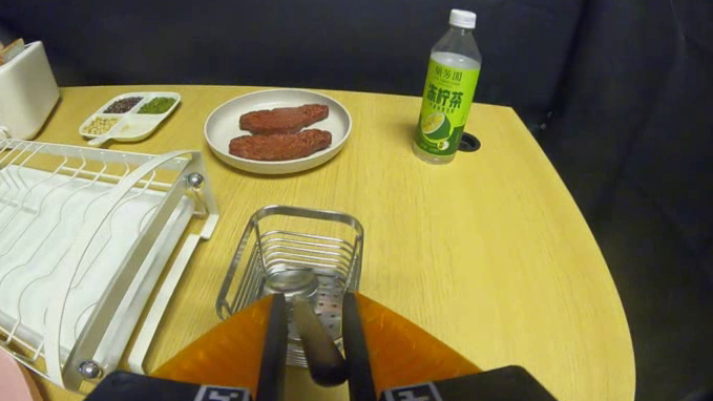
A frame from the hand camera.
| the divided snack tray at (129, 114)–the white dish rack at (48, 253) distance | 320 mm |
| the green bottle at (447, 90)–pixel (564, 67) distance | 564 mm |
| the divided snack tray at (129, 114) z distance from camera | 460 mm |
